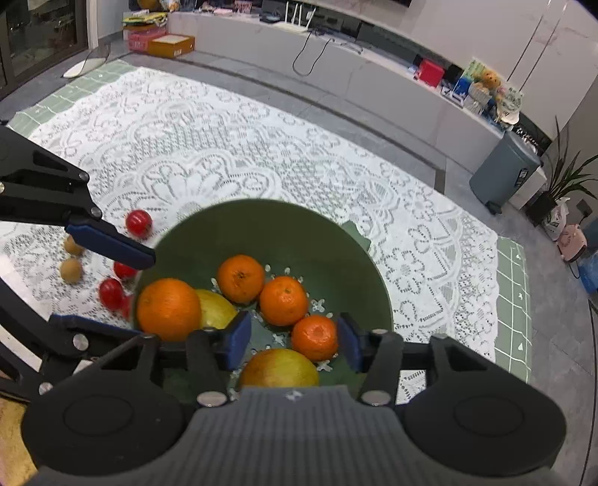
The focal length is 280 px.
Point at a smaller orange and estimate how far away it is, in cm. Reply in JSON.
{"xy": [283, 299], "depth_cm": 24.5}
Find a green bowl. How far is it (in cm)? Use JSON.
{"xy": [291, 240], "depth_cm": 26.9}
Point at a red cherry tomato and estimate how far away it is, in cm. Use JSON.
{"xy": [138, 221], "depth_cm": 26.9}
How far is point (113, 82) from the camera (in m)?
0.468
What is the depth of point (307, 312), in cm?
28.3
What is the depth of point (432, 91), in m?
1.200
